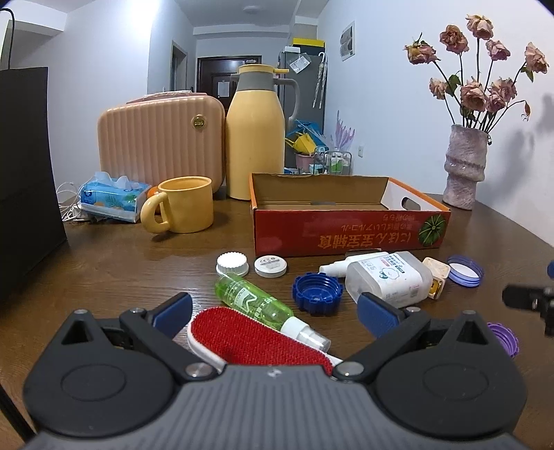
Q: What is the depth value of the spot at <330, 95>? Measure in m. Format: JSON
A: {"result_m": 2.63}
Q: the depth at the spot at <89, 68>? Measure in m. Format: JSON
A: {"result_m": 1.94}
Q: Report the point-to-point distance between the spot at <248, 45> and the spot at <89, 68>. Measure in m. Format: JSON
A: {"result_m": 2.93}
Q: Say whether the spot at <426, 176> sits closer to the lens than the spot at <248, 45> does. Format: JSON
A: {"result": true}
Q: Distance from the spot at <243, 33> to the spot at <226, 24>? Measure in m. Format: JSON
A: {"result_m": 0.38}
